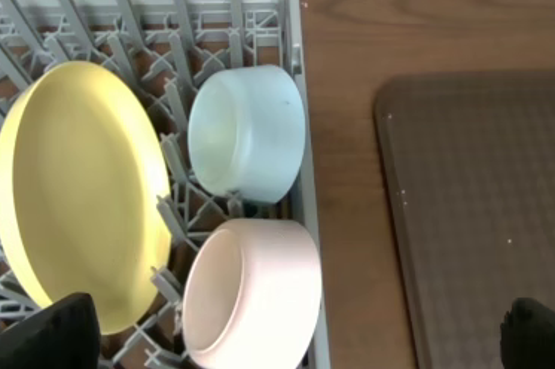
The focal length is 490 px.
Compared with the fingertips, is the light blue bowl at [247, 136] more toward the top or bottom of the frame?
The light blue bowl at [247, 136] is closer to the top edge than the fingertips.
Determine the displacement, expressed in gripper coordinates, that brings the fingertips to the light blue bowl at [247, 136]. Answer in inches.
The fingertips will meet the light blue bowl at [247, 136] after a gripper-frame move of 1.6 inches left, 2.9 inches down and 9.9 inches forward.
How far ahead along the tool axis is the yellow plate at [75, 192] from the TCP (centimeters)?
21.6 centimeters.
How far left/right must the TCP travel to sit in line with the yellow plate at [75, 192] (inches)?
6.2 inches left.
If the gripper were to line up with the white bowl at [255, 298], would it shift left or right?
My answer: left.
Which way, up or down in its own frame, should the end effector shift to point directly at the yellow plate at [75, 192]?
To aim directly at the yellow plate at [75, 192], the end effector must shift, in its own frame, down.
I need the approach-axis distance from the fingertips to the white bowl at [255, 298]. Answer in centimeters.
15.2 centimeters ahead.
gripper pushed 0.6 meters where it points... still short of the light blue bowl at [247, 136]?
No
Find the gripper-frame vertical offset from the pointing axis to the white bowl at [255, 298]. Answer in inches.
The TCP, moving up or down in the gripper's frame to center on the white bowl at [255, 298], needs to go 5.4 inches down.
